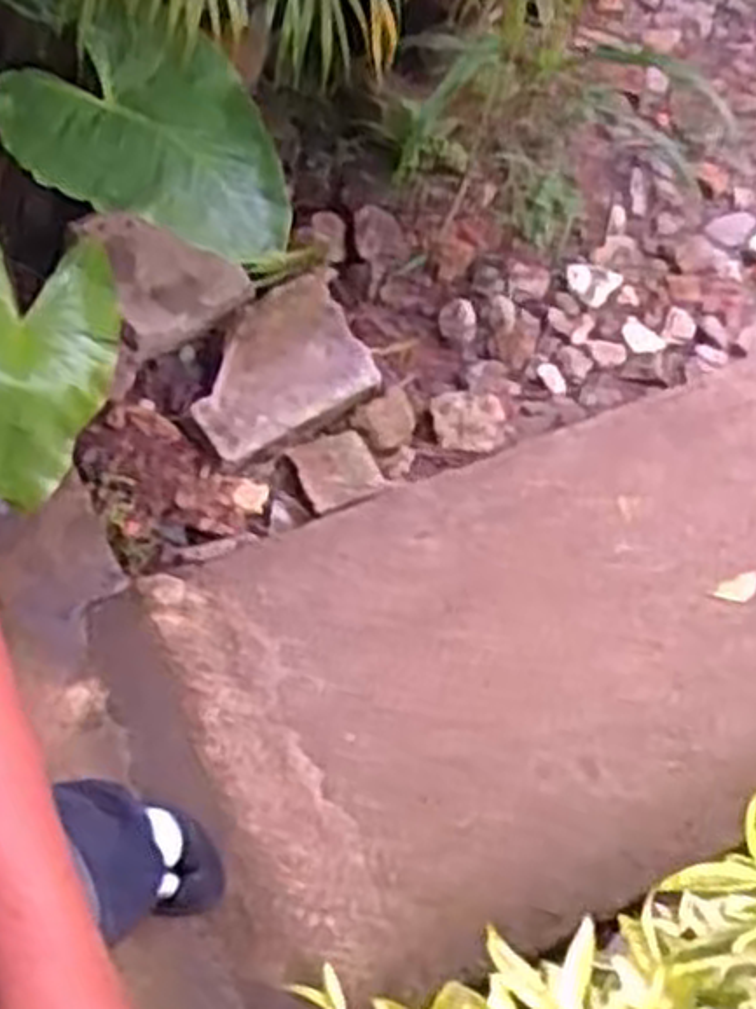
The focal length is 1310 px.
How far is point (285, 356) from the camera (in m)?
1.815
